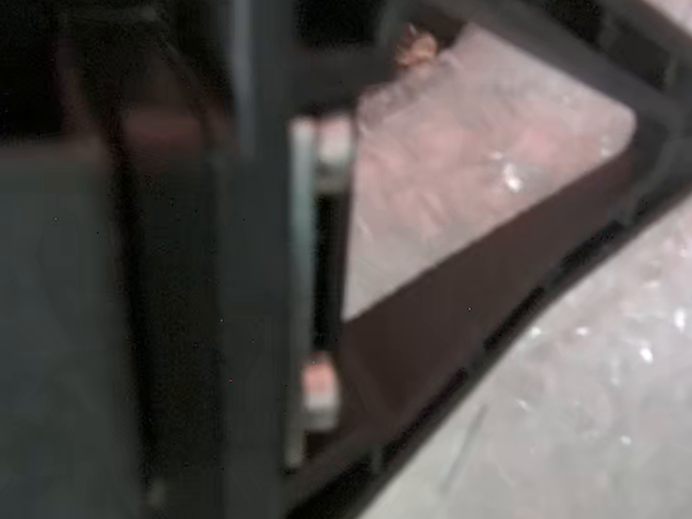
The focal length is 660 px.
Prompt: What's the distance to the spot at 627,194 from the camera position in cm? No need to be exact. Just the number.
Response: 8

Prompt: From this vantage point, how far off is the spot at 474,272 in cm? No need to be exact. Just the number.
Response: 8

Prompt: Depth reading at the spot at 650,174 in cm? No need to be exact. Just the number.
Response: 8

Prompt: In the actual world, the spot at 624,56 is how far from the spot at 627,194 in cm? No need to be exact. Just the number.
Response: 2

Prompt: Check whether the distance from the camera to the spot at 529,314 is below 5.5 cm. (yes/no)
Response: No

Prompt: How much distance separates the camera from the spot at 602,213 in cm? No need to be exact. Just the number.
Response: 8

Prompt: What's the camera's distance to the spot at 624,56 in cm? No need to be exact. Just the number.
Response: 7

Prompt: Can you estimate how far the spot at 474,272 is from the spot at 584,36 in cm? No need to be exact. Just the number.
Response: 3

